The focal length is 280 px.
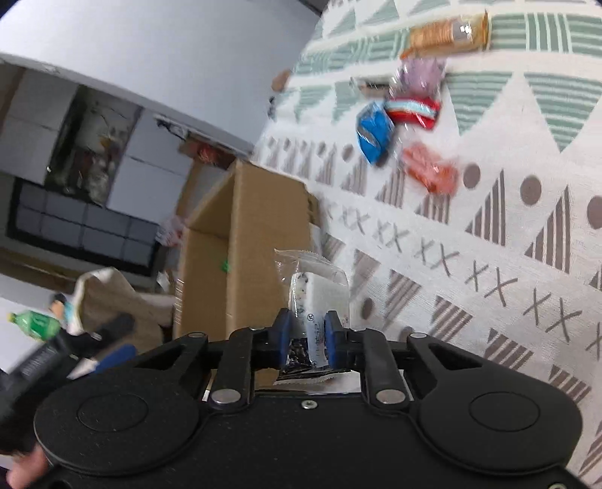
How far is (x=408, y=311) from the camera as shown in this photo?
18.6cm

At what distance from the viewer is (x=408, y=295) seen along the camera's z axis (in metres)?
0.191

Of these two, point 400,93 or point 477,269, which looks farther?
point 400,93

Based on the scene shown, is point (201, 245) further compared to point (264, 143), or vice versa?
point (264, 143)

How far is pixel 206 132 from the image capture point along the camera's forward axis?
1.346 metres

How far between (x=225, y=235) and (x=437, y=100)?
0.988 ft

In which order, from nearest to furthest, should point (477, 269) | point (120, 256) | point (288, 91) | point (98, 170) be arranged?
point (477, 269) < point (288, 91) < point (98, 170) < point (120, 256)

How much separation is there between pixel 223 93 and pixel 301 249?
4.109 feet

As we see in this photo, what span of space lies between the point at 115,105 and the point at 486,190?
10.148 ft

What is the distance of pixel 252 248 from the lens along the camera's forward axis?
0.218m

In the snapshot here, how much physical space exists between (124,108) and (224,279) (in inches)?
111.74

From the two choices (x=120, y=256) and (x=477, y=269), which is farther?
(x=120, y=256)

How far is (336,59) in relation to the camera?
1.135ft

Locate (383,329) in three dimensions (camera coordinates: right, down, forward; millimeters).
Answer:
(56, 62, 201)

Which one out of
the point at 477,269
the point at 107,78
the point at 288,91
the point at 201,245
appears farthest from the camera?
the point at 107,78

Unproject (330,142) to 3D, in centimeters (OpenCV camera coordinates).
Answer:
(2.4, -12.0, 30.5)

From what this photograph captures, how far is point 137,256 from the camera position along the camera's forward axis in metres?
2.702

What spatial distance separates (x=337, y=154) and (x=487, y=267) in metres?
0.198

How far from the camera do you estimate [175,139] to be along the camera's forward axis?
213.7 cm

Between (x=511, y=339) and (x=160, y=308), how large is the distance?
101.0 cm

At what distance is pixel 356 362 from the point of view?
91mm

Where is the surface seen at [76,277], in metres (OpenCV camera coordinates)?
(-2.503, 0.319, 2.230)

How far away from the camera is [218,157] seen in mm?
1650
